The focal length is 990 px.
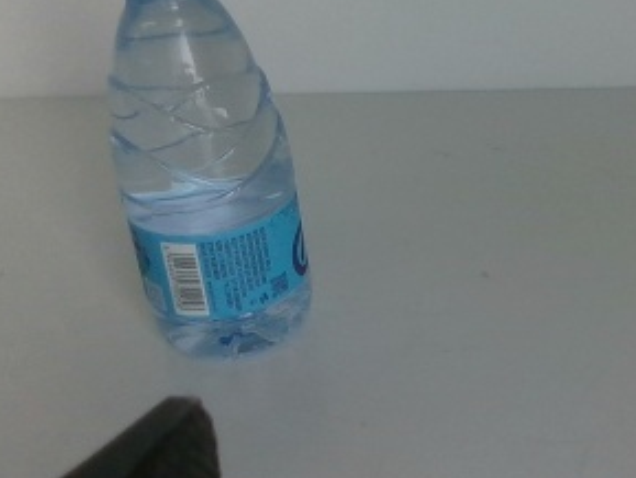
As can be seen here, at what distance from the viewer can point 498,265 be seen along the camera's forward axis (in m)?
0.46

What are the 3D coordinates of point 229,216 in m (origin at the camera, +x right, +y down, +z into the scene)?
(-0.033, -0.008, 0.384)

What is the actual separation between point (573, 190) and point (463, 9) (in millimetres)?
149

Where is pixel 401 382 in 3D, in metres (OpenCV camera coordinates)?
(0.033, 0.056, 0.391)

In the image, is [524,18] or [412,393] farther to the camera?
[524,18]

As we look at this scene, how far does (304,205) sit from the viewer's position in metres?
0.53

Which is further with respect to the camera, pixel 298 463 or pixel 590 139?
pixel 590 139

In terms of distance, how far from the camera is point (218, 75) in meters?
0.37

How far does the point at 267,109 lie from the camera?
0.39 m

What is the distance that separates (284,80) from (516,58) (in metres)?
0.15

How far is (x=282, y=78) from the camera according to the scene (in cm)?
64.1

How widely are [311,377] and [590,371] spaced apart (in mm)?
110

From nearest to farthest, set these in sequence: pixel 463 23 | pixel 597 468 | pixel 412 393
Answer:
pixel 597 468 → pixel 412 393 → pixel 463 23

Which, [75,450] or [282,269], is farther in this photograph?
[282,269]

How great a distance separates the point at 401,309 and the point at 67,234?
0.628ft

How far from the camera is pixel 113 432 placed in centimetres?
38.7

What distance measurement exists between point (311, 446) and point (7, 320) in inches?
6.74

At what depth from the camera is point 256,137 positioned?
381 mm

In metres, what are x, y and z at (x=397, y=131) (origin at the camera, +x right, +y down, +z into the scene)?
(0.048, -0.066, 0.602)

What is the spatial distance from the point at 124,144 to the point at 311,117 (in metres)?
0.26

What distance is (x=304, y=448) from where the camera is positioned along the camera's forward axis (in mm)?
364

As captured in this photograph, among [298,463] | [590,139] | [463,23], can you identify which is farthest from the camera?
[463,23]

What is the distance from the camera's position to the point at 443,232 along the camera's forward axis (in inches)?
19.27
